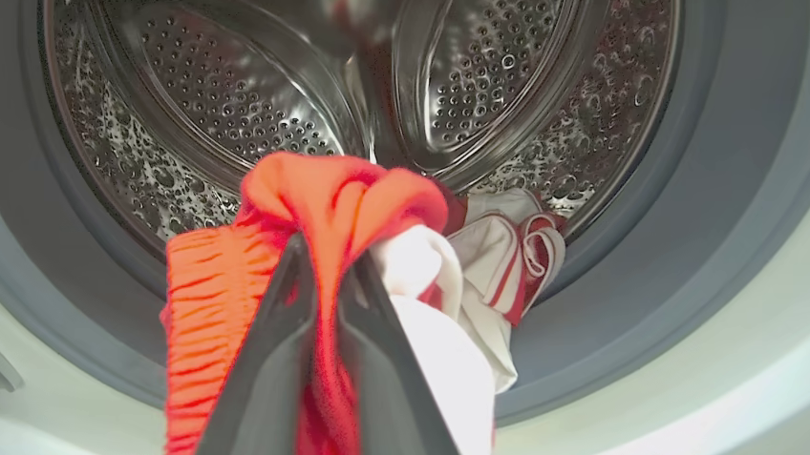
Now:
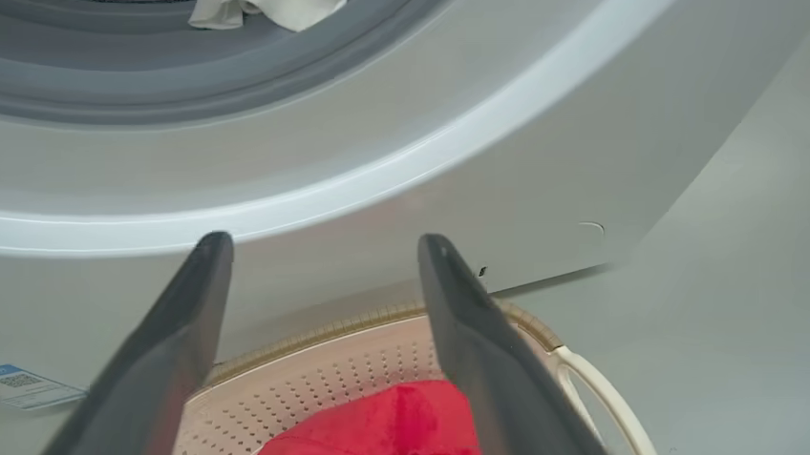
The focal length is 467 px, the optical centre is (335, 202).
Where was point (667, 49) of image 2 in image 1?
[806, 430]
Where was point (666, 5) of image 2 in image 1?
[803, 405]
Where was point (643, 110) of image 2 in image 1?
out of view
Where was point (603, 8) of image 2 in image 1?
[742, 391]
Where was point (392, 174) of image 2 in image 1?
out of view
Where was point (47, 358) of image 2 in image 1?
out of view
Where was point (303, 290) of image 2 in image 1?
out of view
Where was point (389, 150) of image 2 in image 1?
out of view
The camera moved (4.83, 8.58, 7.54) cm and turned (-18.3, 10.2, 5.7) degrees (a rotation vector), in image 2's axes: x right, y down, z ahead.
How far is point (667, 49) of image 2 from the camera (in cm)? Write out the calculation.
Match in image 1: (806, 430)
Lens distortion: too large to triangulate
Depth by eye ≈ 21.6 cm
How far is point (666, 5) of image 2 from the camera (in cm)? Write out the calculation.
Match in image 1: (803, 405)
Lens distortion: too large to triangulate
Depth by eye ≈ 19.6 cm
